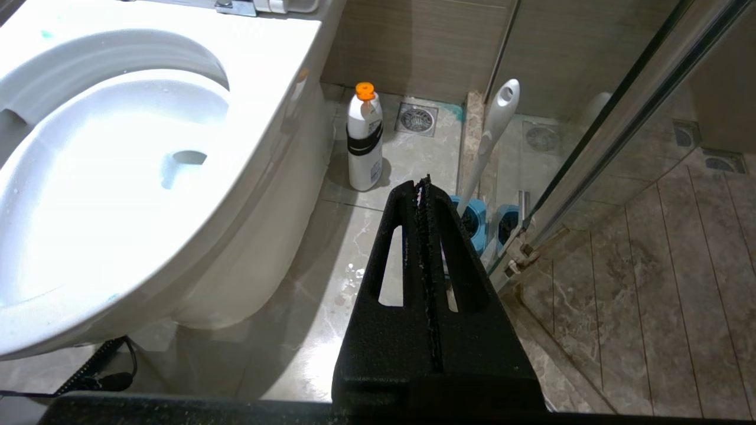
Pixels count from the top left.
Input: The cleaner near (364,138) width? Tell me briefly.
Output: The width of the cleaner near (364,138) is 69 mm.
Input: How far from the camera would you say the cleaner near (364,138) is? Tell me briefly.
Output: The depth of the cleaner near (364,138) is 700 mm.
